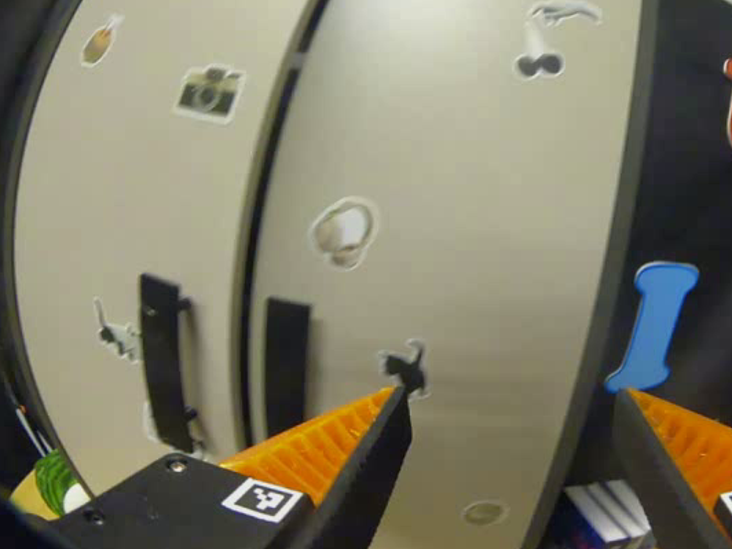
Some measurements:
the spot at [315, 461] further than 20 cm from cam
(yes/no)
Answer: no
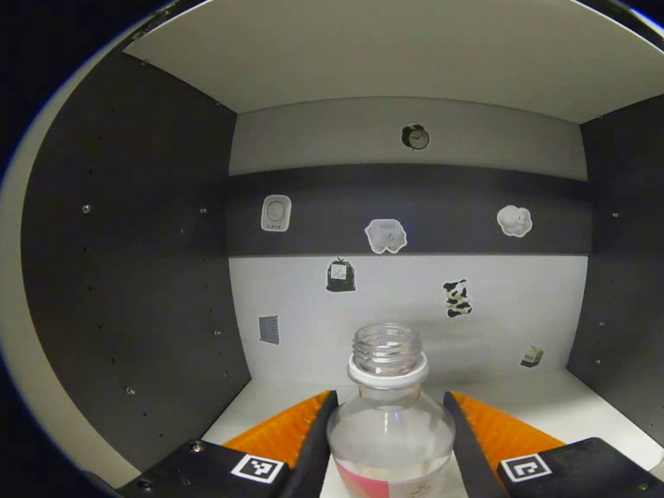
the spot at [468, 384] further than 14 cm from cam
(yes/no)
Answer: yes
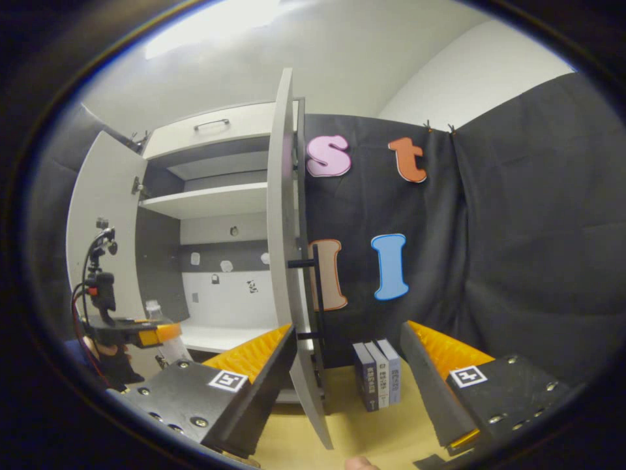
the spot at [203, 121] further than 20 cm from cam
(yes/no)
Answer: yes
